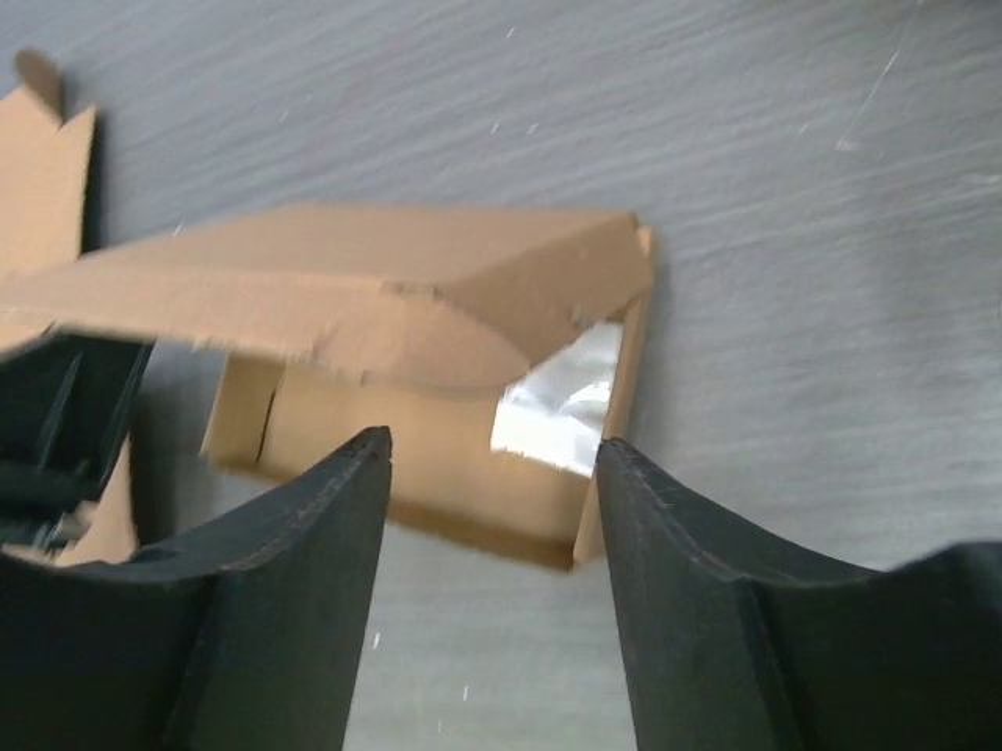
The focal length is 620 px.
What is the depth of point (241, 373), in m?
0.329
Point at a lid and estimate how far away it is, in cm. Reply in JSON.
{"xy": [423, 296], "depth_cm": 14.4}
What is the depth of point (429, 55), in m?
0.347
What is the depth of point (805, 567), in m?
0.072
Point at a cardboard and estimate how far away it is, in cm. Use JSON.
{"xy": [360, 316], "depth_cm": 14.1}
